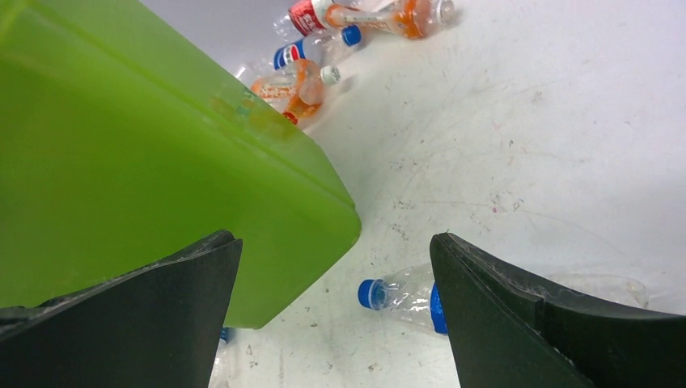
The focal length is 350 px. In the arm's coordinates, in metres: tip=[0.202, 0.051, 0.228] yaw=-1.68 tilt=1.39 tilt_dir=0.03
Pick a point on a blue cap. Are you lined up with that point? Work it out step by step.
Blue cap: pixel (370, 291)
Spot straight below the gripper: (498, 305)
Gap right in the picture ≈ -0.111 m
Gap up in the picture ≈ 0.022 m
Picture right, in the arm's axes = (cos(yaw), sin(yaw)) = (cos(-1.68), sin(-1.68)) = (-0.109, -0.994)
Picture up, in the arm's axes = (-sin(yaw), cos(yaw)) = (0.994, -0.109)
Move = gap right · picture right + gap up · picture up = -0.111 · (-0.109, -0.994) + 0.022 · (0.994, -0.109) = (0.034, 0.108) m
Target = tip + move = (0.202, 0.051) + (0.034, 0.108) = (0.236, 0.159) m
Length of the move = √(0.034² + 0.108²) = 0.113 m
Lined up (within 0.02 m)? 0.113 ≥ 0.02, so no
